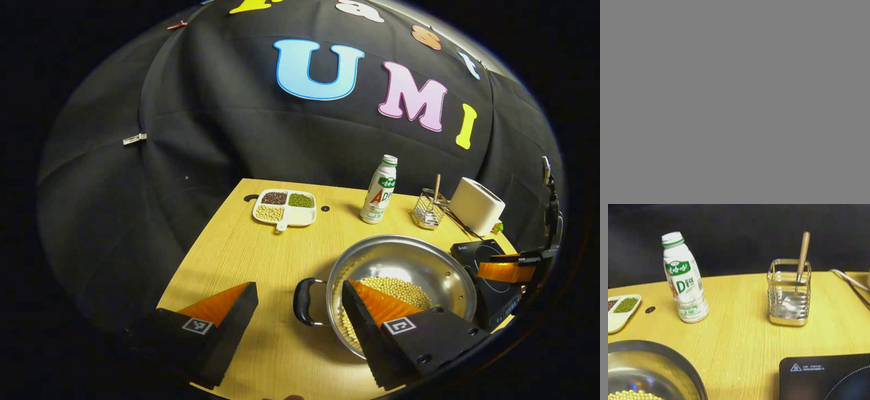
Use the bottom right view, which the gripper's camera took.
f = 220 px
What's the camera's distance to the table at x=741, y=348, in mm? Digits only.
390

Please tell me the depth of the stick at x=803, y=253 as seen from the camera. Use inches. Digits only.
16.9

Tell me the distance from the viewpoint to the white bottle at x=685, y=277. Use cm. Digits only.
40.7

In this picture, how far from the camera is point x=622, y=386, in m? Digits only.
0.295

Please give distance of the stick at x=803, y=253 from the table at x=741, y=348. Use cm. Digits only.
25.5

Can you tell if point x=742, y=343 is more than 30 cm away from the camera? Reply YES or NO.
YES

